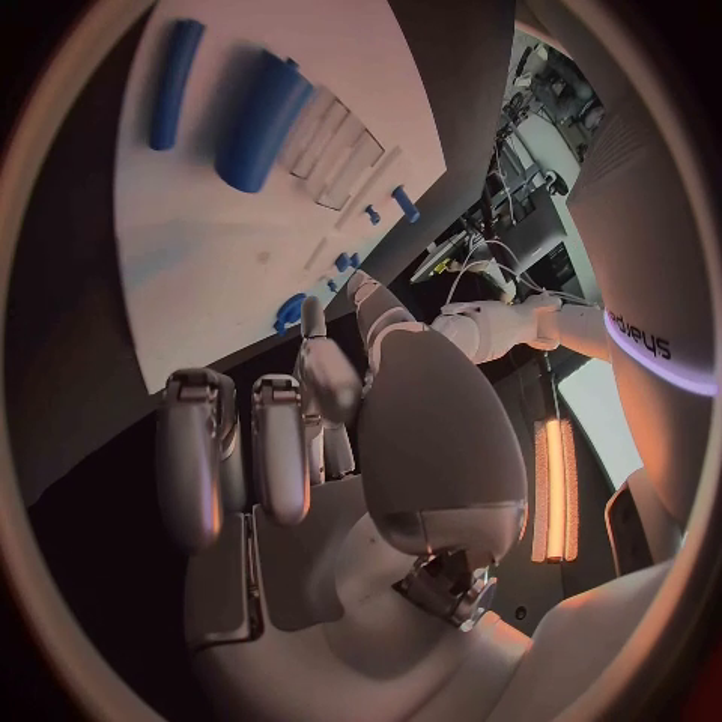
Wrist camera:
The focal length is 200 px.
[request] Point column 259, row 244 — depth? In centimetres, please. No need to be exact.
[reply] 17 centimetres.
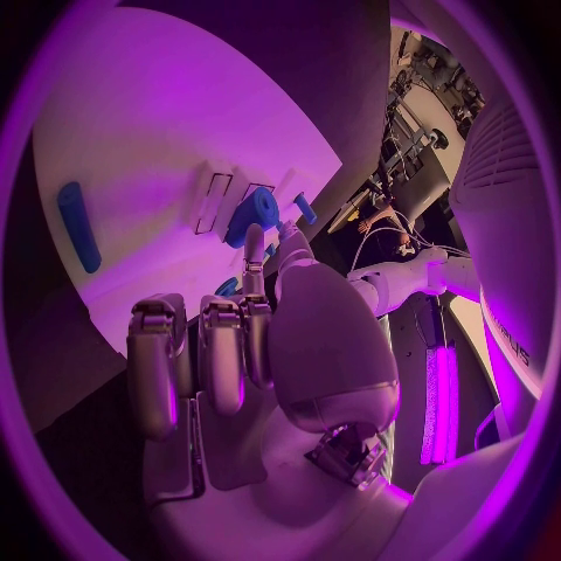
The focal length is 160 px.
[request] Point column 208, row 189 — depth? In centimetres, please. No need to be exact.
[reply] 10 centimetres.
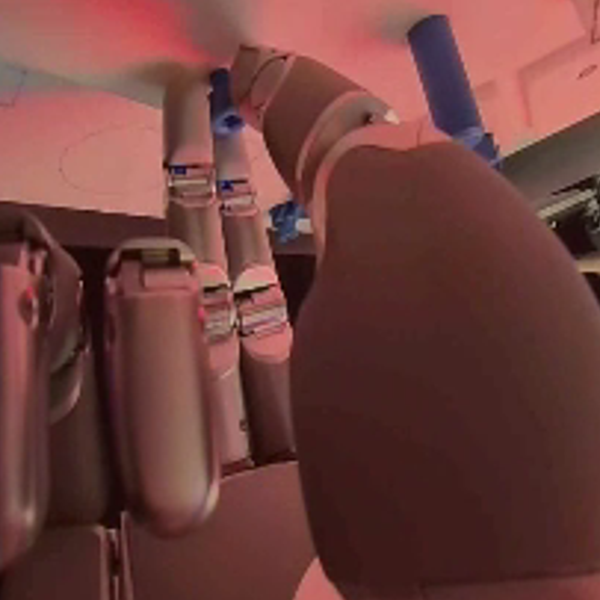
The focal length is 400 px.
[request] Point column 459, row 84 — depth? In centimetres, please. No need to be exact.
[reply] 11 centimetres.
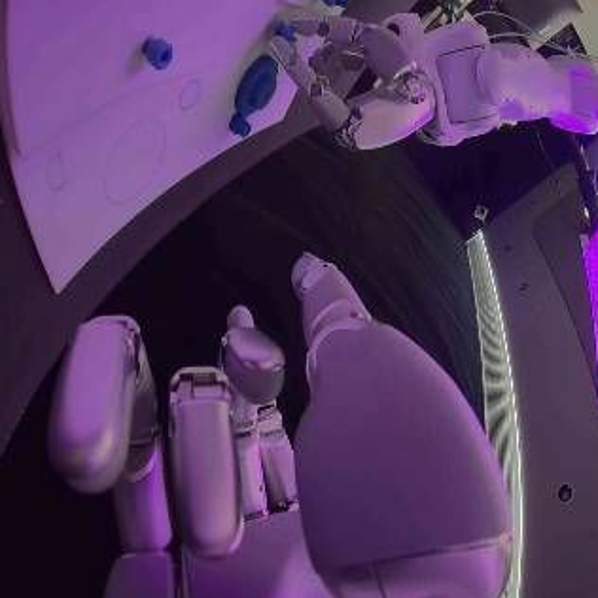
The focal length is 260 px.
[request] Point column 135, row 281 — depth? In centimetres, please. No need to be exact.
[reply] 29 centimetres.
